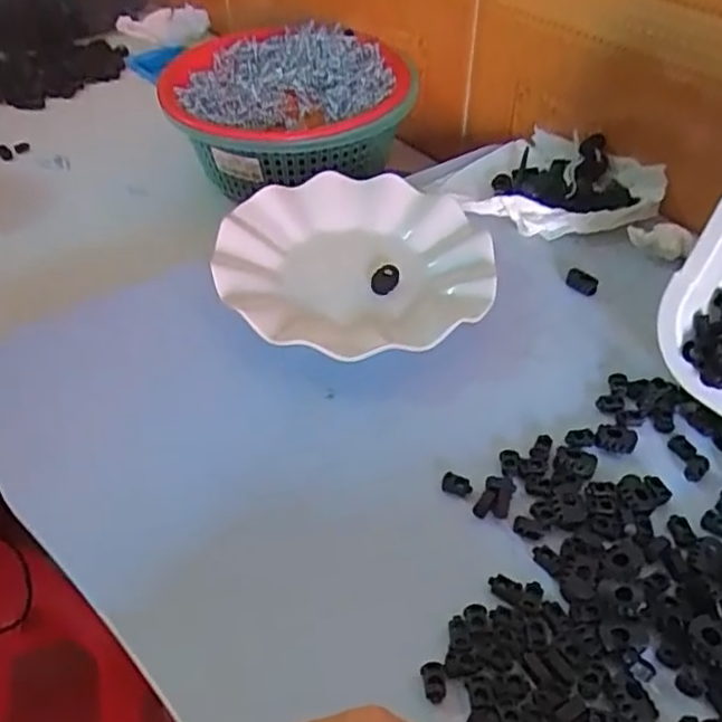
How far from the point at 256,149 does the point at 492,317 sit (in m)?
0.273

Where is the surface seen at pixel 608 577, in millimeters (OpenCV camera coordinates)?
(115, 101, 326)

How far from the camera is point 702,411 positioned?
0.393 meters

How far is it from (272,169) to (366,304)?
0.727 feet

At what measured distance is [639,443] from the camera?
15.11 inches

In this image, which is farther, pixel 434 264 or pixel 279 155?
pixel 279 155

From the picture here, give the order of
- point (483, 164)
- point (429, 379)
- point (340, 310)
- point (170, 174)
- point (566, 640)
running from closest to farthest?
1. point (566, 640)
2. point (429, 379)
3. point (340, 310)
4. point (483, 164)
5. point (170, 174)

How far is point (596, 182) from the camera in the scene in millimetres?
552

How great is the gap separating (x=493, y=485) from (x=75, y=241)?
45.0 cm

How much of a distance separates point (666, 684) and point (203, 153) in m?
0.542

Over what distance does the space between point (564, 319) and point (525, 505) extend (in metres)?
0.154

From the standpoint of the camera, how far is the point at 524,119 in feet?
1.974

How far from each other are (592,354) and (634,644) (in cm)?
19.6

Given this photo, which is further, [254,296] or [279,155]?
[279,155]

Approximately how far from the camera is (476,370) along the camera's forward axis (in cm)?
41.9

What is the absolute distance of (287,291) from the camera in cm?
45.7

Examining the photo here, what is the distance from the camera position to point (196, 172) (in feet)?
2.210

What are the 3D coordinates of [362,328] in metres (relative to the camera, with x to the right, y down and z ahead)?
(0.001, -0.021, 0.445)

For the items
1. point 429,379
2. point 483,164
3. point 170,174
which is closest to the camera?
point 429,379

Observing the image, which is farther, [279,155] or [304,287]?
[279,155]

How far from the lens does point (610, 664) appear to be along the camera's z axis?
0.298 m

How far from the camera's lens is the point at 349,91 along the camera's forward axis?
0.631 metres

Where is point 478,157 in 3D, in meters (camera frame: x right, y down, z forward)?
(0.098, -0.170, 0.582)
